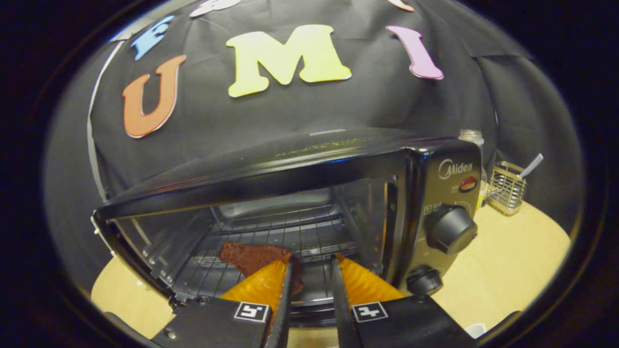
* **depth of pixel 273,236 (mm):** 282
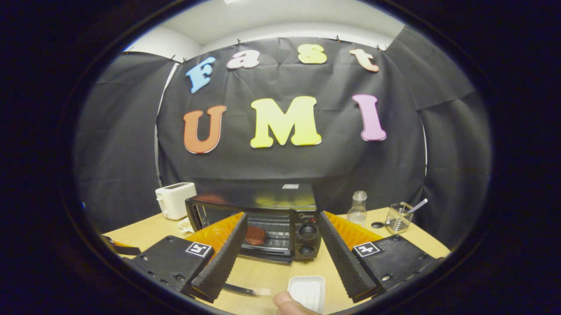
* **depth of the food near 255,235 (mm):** 365
